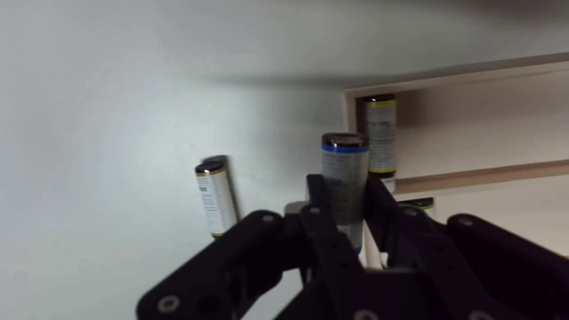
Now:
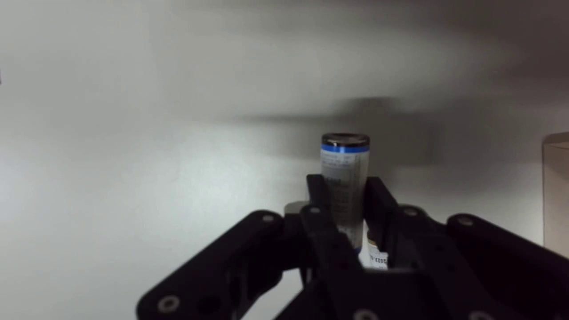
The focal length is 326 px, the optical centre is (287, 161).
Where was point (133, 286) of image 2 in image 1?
out of view
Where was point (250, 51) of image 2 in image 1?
out of view
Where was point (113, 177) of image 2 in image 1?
out of view
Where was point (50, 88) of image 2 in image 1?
out of view
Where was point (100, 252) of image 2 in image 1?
out of view
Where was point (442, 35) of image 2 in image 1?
out of view
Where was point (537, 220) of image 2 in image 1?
hidden
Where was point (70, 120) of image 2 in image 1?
out of view
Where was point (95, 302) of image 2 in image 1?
out of view
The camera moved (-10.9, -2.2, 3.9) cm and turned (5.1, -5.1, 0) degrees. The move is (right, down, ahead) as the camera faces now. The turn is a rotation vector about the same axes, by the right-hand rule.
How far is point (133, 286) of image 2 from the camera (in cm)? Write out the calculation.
Match in image 1: out of view, so can't triangulate
Estimated depth ~ 26.8 cm
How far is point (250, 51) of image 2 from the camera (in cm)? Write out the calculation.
Match in image 1: out of view, so can't triangulate
Estimated depth ~ 22.7 cm
